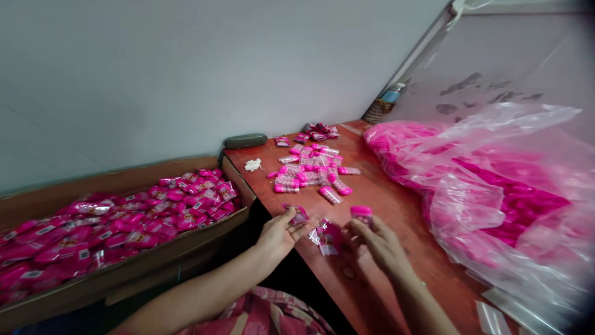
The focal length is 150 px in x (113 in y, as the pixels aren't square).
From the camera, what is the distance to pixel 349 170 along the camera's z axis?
1.769 ft

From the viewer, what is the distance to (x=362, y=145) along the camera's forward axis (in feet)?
2.329

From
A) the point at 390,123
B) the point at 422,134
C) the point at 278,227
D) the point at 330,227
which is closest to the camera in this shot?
the point at 278,227

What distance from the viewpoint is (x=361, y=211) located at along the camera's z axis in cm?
33.1

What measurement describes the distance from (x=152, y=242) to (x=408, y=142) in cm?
79.8

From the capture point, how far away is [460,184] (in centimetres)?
43.3

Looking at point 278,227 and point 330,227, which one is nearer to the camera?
point 278,227

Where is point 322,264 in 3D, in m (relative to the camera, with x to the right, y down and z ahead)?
(0.047, 0.263, 0.310)

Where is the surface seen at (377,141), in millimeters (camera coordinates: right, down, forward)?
(298, -136, 611)

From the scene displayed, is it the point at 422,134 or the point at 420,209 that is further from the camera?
the point at 422,134

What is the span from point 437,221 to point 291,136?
566mm

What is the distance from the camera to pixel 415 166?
48.2 centimetres

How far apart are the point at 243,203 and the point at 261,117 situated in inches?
37.19

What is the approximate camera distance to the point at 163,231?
340 mm

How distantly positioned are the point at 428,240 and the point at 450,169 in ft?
0.988

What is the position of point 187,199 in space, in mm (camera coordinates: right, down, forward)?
(-328, 125, 392)

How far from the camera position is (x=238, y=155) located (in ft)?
1.644

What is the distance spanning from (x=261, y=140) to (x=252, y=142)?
0.037m

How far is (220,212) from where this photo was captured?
434mm

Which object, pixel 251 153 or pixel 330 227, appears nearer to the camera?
pixel 330 227

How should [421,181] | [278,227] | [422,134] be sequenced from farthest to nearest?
[422,134] → [421,181] → [278,227]

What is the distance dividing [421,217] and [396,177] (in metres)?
0.167

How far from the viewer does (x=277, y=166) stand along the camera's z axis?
19.43 inches
